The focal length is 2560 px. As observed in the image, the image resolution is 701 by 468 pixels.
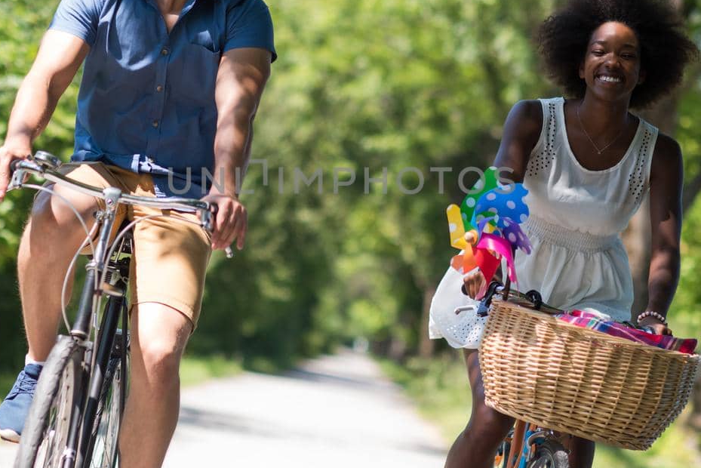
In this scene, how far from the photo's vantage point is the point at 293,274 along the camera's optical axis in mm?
66471

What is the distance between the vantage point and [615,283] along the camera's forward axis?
8877mm

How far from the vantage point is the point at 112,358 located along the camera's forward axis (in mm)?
8172

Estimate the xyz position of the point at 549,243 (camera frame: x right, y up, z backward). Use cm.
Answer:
(69, -3, -890)

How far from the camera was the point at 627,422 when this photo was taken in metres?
7.38

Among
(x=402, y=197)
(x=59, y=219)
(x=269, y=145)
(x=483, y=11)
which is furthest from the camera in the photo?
(x=402, y=197)

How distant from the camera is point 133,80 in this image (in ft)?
26.7

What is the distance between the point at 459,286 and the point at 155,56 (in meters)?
1.45

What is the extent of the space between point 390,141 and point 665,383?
5037cm

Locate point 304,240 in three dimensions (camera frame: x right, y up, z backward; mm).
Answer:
(-1200, -167, -66891)

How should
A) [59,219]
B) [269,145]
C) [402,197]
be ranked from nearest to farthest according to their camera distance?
[59,219] → [269,145] → [402,197]

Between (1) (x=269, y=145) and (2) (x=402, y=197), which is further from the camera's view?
(2) (x=402, y=197)

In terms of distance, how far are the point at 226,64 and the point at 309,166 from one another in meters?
55.6

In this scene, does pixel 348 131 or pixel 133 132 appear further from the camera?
pixel 348 131

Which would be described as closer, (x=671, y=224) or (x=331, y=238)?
(x=671, y=224)

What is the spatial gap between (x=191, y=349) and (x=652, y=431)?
177ft

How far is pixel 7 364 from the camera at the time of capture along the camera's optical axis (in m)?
27.9

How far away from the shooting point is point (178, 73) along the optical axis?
26.8 feet

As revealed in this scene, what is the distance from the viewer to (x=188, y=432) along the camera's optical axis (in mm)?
24150

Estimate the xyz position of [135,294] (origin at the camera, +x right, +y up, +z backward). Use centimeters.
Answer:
(-67, -19, -799)

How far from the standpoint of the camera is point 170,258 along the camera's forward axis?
7814 mm

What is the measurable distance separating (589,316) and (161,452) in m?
1.35

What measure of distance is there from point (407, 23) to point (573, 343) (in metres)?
39.9
